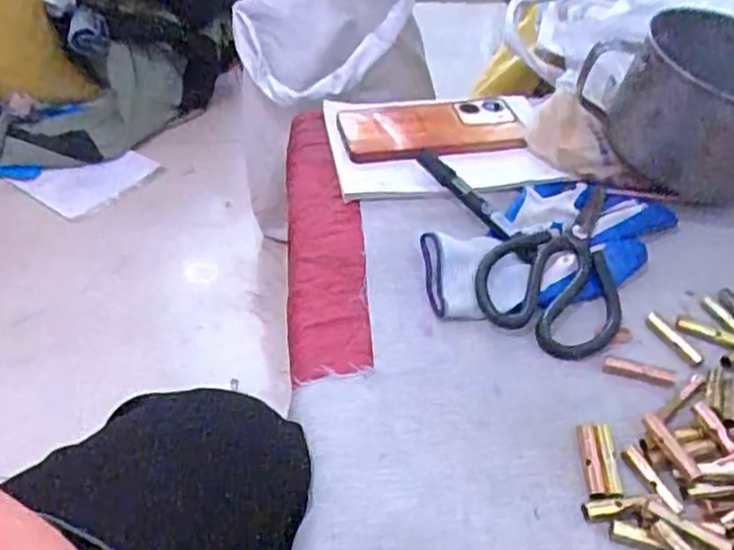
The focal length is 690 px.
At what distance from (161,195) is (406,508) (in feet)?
3.237

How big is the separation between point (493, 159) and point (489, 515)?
31.1cm

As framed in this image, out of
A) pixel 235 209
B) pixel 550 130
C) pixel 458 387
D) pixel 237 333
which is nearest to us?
pixel 458 387

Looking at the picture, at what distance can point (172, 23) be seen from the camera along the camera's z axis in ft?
3.696

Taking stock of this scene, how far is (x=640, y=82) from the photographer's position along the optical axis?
1.670ft

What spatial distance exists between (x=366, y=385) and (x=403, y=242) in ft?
0.414

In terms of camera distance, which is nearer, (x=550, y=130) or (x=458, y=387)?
(x=458, y=387)

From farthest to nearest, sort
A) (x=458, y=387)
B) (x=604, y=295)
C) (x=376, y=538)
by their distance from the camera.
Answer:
1. (x=604, y=295)
2. (x=458, y=387)
3. (x=376, y=538)

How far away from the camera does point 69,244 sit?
1.162m

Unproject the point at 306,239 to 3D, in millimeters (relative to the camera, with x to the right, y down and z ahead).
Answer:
(-46, -27, 522)

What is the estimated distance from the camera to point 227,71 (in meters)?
1.220

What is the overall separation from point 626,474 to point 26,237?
3.477 feet

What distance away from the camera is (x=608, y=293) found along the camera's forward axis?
0.474 m

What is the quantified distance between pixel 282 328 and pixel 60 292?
37.4 cm

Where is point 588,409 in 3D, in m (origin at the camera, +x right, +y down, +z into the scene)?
(0.133, 0.081, 0.416)

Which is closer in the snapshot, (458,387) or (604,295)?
(458,387)

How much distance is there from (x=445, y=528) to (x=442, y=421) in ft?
0.219

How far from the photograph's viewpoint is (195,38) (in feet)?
3.878

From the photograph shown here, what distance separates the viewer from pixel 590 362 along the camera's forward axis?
0.439 metres

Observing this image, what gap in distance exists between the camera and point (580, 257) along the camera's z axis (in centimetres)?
48.7

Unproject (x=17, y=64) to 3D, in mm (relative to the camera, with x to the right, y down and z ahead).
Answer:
(-588, -354, 1164)

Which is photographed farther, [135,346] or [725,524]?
[135,346]

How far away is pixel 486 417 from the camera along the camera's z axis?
413 millimetres
